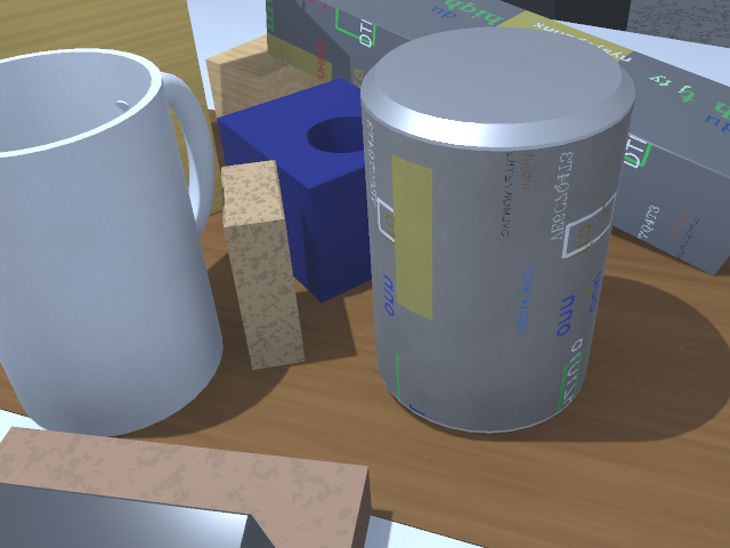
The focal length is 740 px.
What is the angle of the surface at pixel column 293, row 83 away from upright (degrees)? 0°
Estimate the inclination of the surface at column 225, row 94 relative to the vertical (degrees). 0°
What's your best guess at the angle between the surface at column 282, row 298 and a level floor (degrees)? 90°
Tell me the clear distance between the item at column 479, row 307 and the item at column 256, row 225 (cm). 3 cm
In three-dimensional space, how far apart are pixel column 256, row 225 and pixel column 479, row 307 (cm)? 8 cm
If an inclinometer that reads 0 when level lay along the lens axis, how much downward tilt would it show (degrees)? 37°
